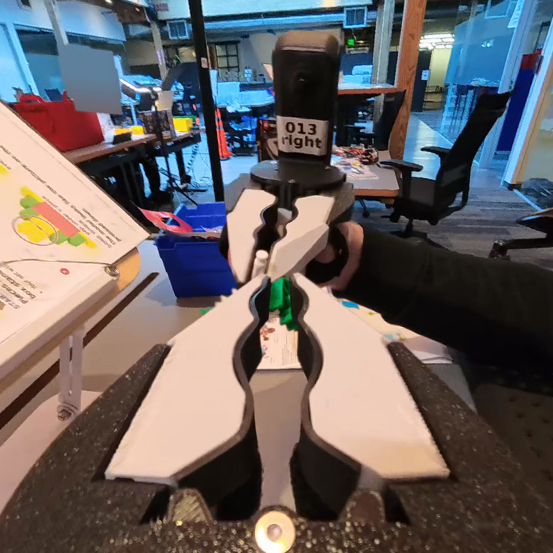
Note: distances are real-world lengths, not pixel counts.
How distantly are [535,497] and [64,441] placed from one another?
0.088 metres

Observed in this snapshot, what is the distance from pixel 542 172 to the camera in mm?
3398

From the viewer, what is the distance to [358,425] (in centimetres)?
6.8

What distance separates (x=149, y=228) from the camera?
323.8 centimetres

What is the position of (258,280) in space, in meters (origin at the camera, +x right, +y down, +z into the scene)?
(-0.006, 0.002, 0.126)

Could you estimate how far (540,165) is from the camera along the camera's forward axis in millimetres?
3452

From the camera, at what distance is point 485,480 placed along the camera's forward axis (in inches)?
2.26

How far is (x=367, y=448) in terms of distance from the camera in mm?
64

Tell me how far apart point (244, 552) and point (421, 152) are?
5.601 metres

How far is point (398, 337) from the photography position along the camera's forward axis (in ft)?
1.494

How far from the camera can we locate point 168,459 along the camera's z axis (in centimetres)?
6.3

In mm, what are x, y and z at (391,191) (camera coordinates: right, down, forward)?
(544, -385, 1650)

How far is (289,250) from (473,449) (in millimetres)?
141

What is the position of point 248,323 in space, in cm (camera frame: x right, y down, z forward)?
(-0.8, 1.5, 10.2)

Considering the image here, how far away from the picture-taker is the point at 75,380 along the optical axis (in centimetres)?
32.5
